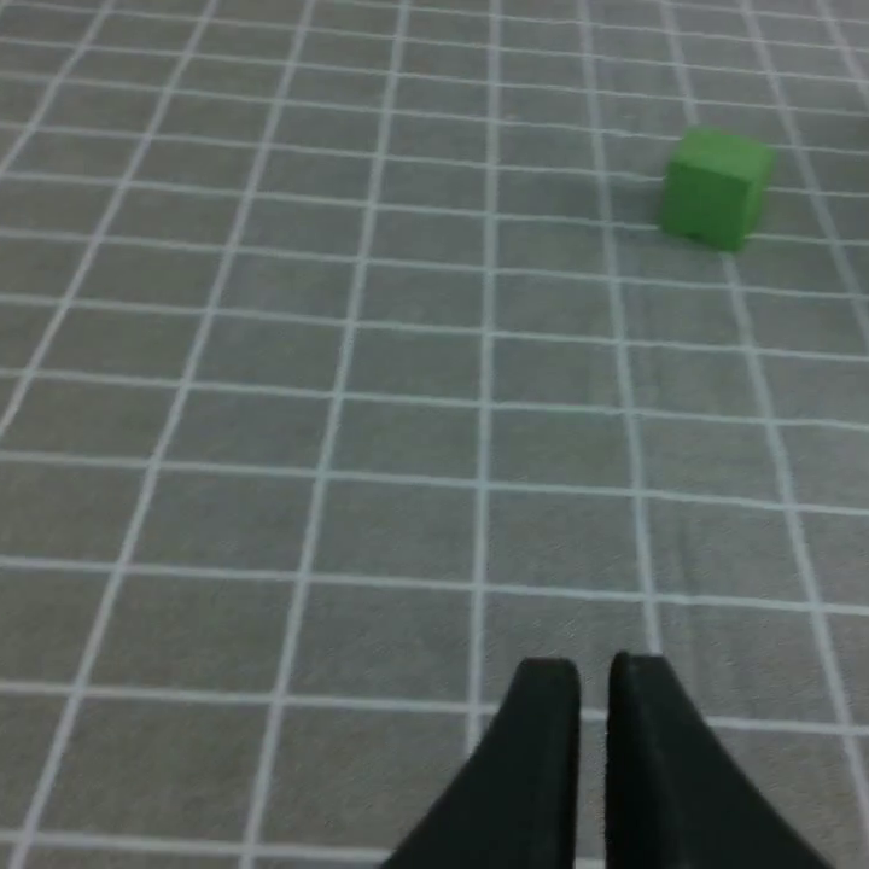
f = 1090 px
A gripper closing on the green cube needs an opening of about 4.0 cm.
